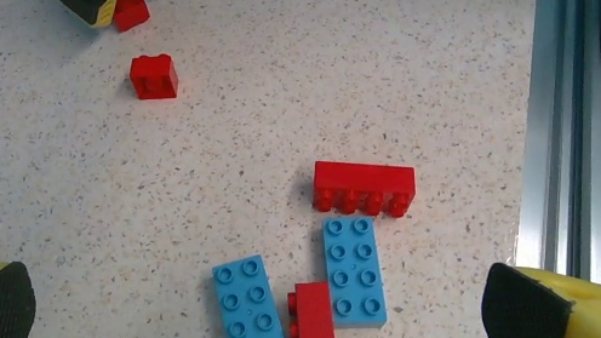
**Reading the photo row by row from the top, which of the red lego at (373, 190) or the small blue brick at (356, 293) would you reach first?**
the red lego

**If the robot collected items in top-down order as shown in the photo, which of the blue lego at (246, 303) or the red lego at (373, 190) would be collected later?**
the blue lego

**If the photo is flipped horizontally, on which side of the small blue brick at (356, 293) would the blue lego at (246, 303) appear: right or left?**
right

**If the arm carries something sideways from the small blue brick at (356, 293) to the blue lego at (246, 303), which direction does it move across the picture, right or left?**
left

